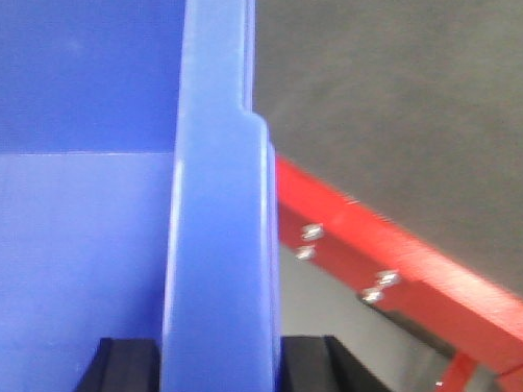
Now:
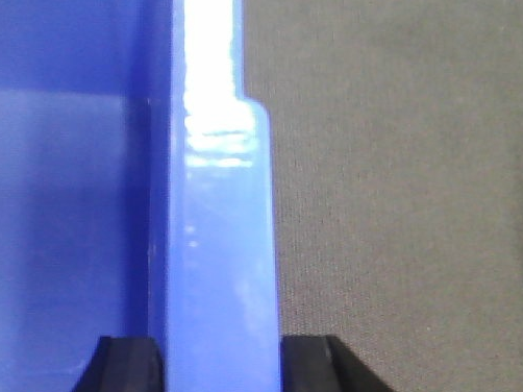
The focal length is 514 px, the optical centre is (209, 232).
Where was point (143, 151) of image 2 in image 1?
hidden
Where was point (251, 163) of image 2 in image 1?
moved
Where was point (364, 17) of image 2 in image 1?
[365, 135]
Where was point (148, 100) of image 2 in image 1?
hidden
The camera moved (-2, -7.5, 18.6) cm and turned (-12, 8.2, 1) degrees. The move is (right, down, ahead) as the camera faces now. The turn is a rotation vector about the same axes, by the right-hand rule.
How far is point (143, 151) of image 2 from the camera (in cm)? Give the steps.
In image 1: hidden, so can't triangulate
Depth by eye: about 29.0 cm
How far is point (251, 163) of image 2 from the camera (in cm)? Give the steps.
In image 1: it moved, so can't triangulate
Depth by eye: about 11.3 cm
